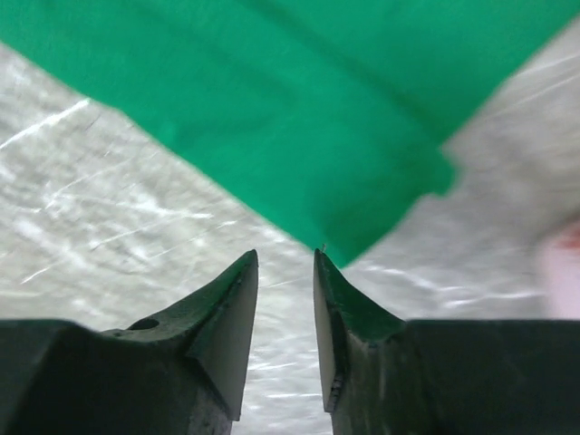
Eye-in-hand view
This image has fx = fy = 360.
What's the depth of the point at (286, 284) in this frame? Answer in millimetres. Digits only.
239
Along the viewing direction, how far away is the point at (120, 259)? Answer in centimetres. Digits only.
23.5
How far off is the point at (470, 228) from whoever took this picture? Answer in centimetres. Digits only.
20.7
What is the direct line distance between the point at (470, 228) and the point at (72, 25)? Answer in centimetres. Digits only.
22.7
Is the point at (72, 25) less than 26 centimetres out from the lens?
Yes
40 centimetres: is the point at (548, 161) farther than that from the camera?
No
